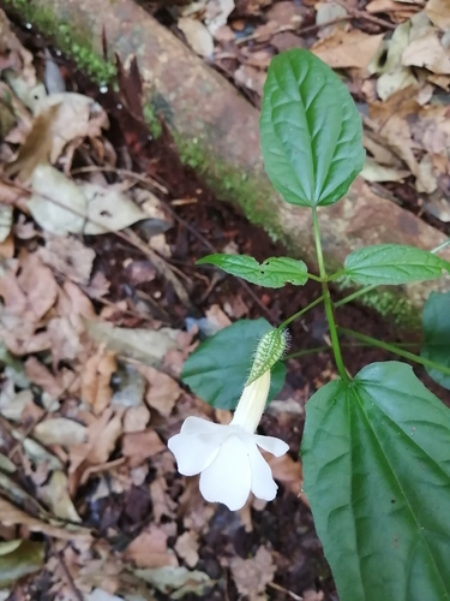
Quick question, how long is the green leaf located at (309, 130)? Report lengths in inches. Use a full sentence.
Lengthwise, the green leaf located at (309, 130) comes in at around 2.2 in.
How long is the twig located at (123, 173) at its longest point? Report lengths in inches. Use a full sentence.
Physically, the twig located at (123, 173) is about 1.8 in in length.
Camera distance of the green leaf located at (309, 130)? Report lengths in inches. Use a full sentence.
The green leaf located at (309, 130) lies at roughly 13.0 in from the camera.
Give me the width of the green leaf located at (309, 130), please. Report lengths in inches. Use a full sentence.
For the green leaf located at (309, 130), the width is 1.4 in.
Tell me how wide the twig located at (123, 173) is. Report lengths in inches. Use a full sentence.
The twig located at (123, 173) is roughly 0.1 in across.
